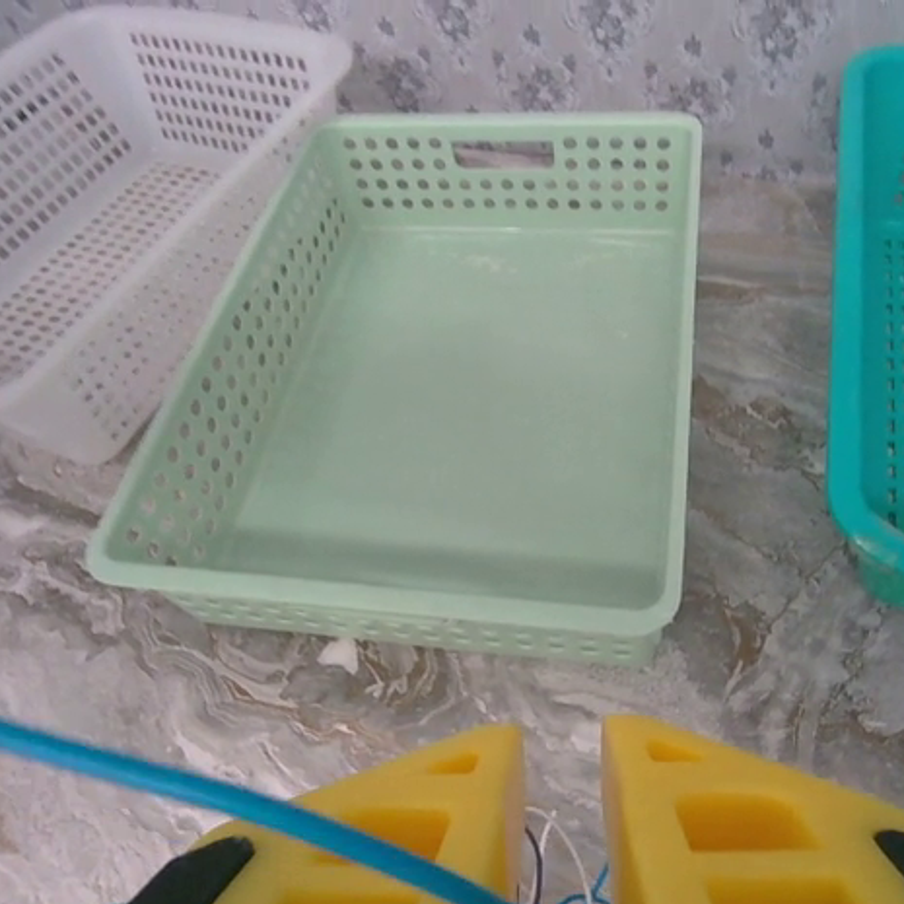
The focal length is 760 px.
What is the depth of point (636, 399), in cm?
44.4
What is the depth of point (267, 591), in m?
0.307
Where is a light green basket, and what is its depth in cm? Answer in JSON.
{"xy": [417, 442], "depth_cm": 44.3}
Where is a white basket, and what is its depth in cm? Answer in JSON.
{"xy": [109, 156], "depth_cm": 60.6}
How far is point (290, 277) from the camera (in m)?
0.470
